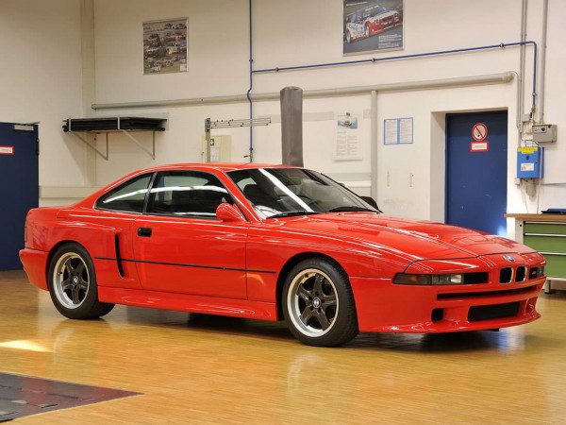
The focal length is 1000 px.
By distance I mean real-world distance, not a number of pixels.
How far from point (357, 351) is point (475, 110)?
21.2ft

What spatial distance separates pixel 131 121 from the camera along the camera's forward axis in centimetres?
1498

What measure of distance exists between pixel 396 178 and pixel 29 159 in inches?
220

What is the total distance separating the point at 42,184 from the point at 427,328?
1014 centimetres

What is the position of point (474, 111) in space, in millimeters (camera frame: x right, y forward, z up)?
(2422, 12625, 1267)

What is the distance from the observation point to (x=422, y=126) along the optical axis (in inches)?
503

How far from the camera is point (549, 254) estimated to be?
10.7m

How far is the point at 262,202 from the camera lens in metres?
7.33

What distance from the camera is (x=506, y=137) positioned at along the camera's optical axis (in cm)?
1241

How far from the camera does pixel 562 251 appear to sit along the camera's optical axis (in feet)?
34.9

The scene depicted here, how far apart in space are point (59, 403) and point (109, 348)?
1940 millimetres

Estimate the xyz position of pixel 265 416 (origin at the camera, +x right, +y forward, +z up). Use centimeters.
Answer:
(-8, 456, -93)

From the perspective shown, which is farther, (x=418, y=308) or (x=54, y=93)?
(x=54, y=93)

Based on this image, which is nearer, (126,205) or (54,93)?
(126,205)

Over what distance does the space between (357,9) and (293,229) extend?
7.07 metres

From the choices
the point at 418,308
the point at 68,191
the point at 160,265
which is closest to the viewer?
the point at 418,308

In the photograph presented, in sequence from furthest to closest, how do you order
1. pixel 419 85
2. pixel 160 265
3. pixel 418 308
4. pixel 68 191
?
pixel 68 191 > pixel 419 85 > pixel 160 265 > pixel 418 308

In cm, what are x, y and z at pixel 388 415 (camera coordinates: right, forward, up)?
(48, 461, -93)

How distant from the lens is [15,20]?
49.5 ft

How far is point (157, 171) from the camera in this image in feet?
26.3

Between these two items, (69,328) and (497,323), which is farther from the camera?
(69,328)

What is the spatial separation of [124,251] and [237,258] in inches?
47.3

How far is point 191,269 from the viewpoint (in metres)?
7.35
